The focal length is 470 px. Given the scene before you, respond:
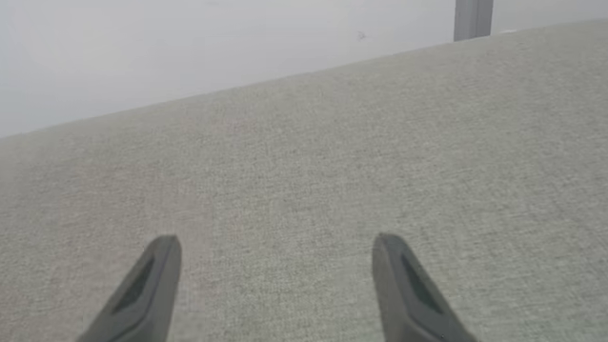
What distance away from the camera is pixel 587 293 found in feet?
0.541

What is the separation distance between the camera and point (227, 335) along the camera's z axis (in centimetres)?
16.8

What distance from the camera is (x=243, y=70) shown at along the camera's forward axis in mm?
513

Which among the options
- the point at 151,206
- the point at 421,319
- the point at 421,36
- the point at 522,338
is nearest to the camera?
the point at 421,319

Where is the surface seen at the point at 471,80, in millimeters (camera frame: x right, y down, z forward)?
(102, -55, 298)

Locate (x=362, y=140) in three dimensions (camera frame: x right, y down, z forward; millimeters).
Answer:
(31, -16, 254)

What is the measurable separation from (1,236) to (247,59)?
332 millimetres

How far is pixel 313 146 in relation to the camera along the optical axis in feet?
0.837

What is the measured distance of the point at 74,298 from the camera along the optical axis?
19.0cm

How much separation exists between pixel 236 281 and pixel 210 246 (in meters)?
0.024

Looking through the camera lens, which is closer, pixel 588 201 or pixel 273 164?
pixel 588 201

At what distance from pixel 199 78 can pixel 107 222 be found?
312 mm

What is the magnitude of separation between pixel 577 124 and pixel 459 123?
5.5cm

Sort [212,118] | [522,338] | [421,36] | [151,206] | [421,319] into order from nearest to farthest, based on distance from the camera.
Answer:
[421,319]
[522,338]
[151,206]
[212,118]
[421,36]

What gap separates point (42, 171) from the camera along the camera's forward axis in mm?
279

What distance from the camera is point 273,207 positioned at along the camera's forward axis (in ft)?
0.715

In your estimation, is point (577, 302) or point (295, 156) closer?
point (577, 302)

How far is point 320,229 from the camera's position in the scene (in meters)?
0.203

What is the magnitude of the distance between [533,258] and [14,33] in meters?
0.497

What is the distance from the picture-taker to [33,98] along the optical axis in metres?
0.492

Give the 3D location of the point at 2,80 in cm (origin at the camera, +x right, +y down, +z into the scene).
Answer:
(-32.1, -9.7, 47.6)

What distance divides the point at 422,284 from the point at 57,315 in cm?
15.8
